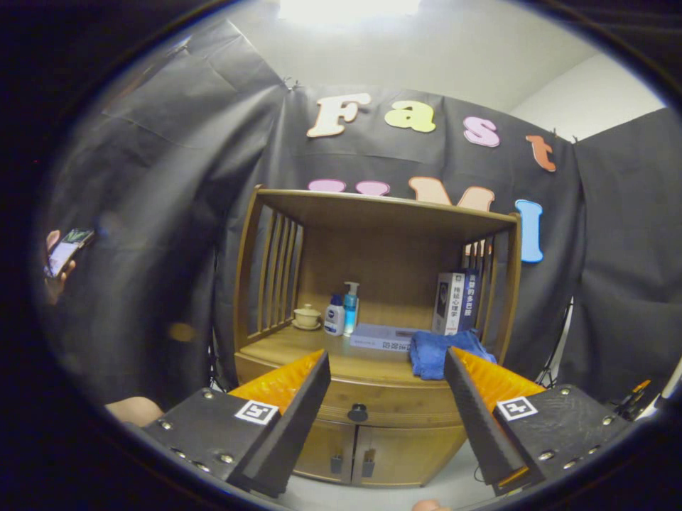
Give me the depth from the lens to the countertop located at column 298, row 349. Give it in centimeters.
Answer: Roughly 49.8 centimeters from the viewpoint.
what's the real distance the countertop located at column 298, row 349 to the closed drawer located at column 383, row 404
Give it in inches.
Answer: 9.5 inches
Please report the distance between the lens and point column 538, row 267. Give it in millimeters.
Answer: About 711 millimeters.
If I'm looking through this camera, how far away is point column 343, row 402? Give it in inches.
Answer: It's roughly 14.0 inches from the lens.
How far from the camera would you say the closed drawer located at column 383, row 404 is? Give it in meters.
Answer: Approximately 0.342 meters.
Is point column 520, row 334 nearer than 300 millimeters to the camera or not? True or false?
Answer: false
